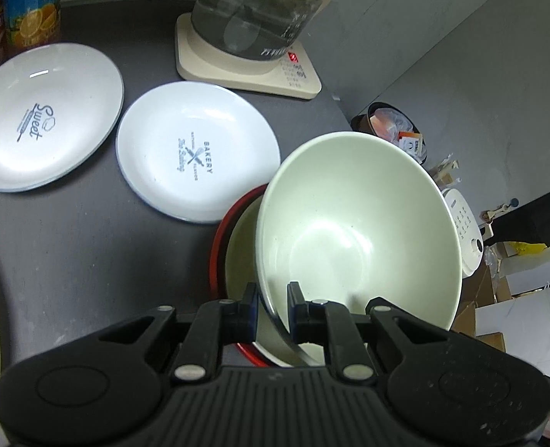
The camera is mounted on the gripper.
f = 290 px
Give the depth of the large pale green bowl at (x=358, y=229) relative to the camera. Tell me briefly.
8.4 inches, roughly.
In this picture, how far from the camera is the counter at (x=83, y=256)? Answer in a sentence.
The depth is 8.3 inches.
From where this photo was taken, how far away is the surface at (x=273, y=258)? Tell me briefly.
Estimated at 7.2 inches.
